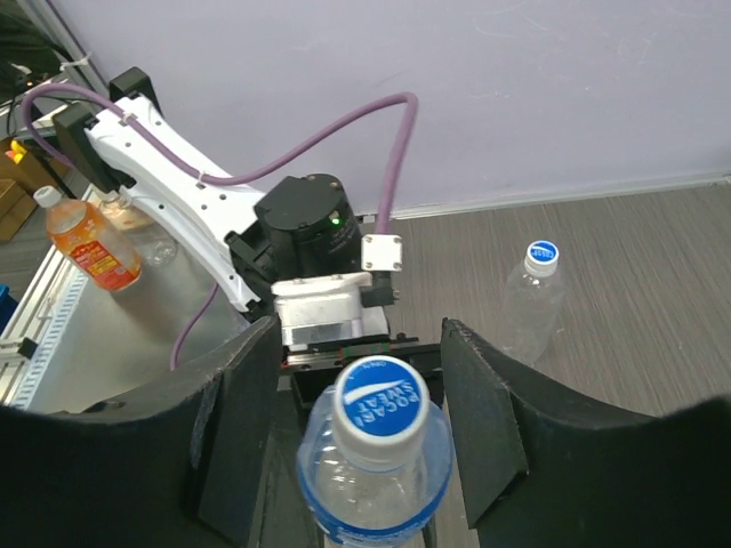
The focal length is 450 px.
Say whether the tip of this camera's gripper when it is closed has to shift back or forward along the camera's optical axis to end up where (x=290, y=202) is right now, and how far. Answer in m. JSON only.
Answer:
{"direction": "forward", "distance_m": 0.147}

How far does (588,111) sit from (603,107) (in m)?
0.021

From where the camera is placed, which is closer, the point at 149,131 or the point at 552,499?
the point at 552,499

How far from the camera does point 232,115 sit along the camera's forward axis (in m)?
0.714

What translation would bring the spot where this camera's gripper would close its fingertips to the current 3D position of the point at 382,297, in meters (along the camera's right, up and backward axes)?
(0.010, 0.006, -0.076)

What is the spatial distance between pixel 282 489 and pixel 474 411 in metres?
0.513

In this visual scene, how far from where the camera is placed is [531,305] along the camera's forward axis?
1.584ft

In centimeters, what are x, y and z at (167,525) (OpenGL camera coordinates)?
(-3.2, -4.1, -7.1)

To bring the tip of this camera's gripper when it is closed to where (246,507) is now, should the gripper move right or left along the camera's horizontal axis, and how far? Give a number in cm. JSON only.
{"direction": "left", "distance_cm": 2.7}

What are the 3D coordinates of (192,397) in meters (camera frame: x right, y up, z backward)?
(-0.031, -0.022, -0.078)

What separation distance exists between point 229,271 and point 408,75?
1.276ft

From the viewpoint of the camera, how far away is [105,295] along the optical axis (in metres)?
0.798

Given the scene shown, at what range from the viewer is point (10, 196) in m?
2.283

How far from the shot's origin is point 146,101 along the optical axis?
0.415 metres

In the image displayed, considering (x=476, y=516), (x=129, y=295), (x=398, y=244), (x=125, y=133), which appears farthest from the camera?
(x=129, y=295)

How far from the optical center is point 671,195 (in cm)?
71.7

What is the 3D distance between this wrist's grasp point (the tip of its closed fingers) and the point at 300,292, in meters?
0.076

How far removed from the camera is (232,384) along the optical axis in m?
0.095

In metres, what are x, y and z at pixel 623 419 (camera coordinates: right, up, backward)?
(0.038, -0.022, -0.066)

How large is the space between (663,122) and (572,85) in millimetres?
175

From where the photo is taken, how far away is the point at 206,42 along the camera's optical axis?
0.623 m

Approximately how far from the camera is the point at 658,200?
71.5cm

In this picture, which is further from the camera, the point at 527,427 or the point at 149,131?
the point at 149,131

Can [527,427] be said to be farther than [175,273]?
No

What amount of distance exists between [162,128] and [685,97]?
732mm

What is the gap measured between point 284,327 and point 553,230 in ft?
1.995

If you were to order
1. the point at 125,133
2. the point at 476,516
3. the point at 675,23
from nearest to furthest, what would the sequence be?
1. the point at 476,516
2. the point at 125,133
3. the point at 675,23
